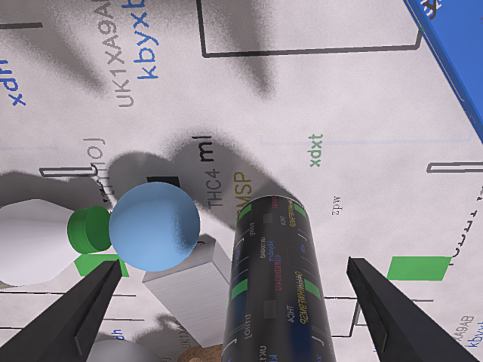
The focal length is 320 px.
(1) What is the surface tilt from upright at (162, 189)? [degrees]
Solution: 6
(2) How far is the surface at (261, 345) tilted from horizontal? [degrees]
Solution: 90
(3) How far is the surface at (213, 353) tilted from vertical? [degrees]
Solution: 2
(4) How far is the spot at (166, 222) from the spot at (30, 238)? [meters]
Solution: 0.088
